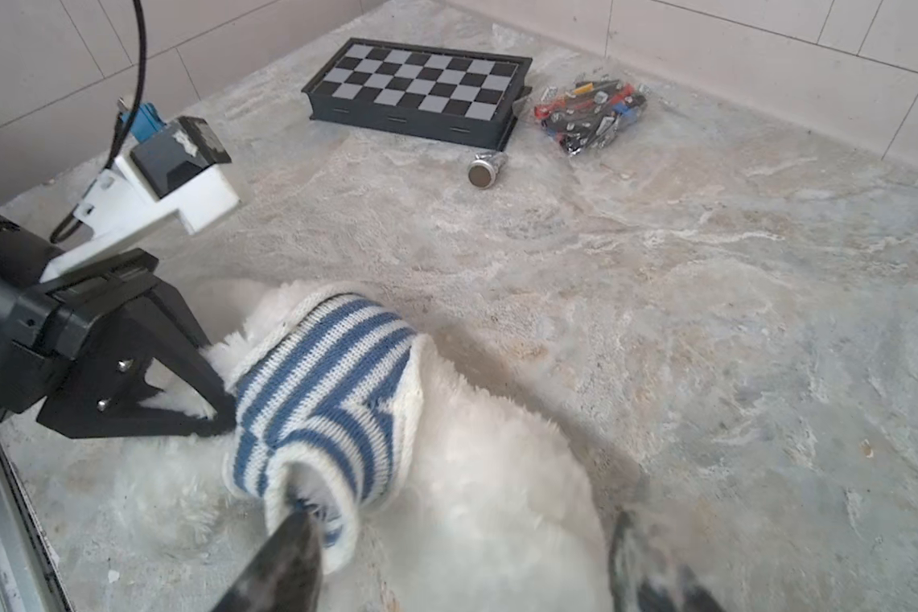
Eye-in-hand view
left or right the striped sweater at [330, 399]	left
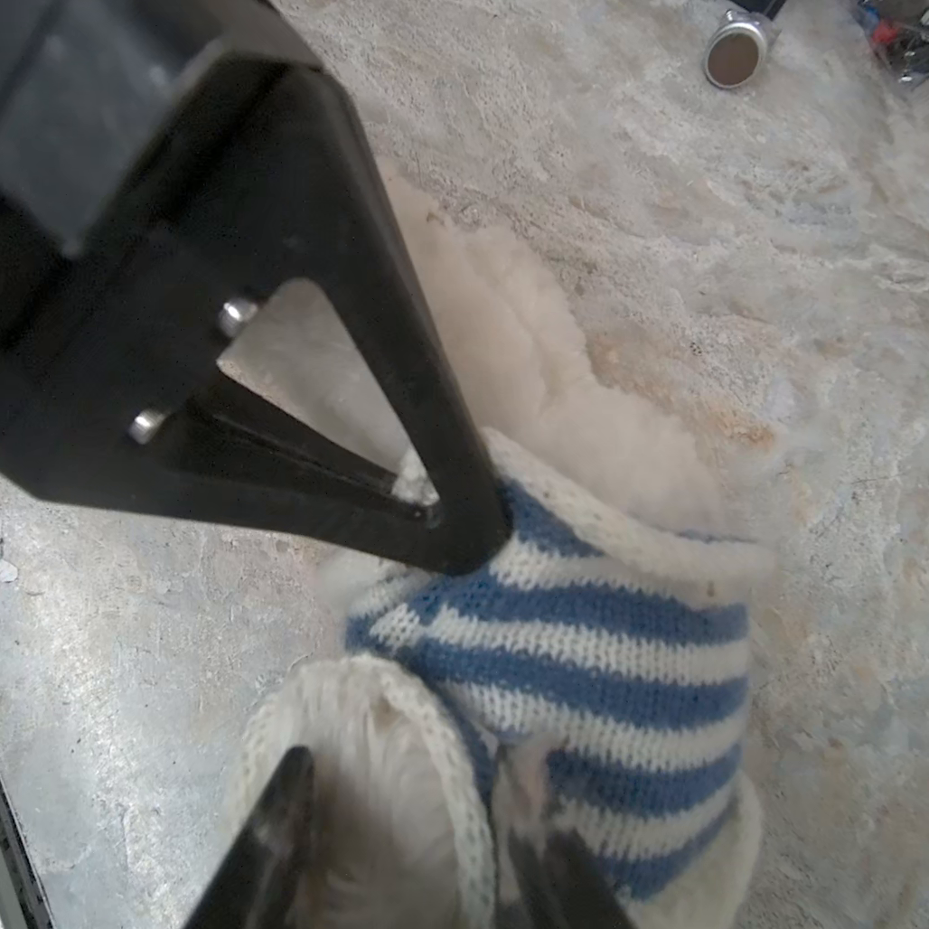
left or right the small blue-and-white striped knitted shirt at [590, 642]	right
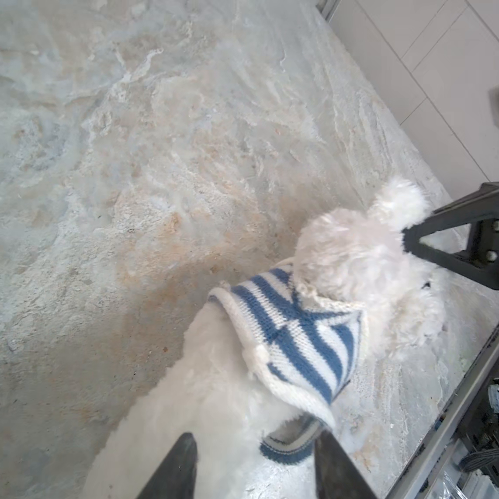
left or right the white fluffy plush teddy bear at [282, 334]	right
